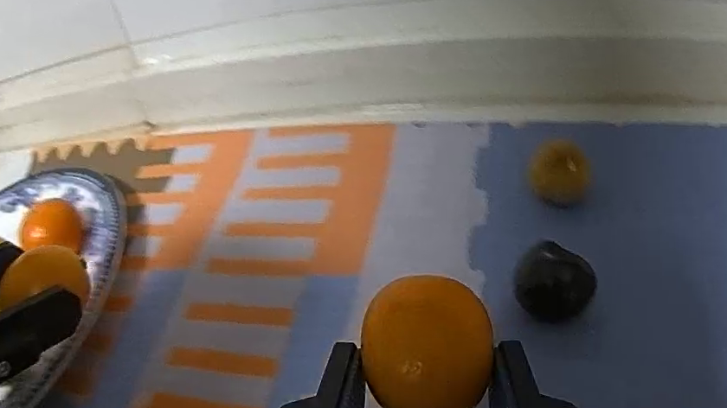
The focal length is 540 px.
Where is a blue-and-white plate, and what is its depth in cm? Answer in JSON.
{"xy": [93, 194], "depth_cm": 27.5}
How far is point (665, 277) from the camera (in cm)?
20.0
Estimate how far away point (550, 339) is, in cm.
18.8
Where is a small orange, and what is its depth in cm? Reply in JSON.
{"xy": [425, 330], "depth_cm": 10.7}
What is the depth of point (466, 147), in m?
0.273
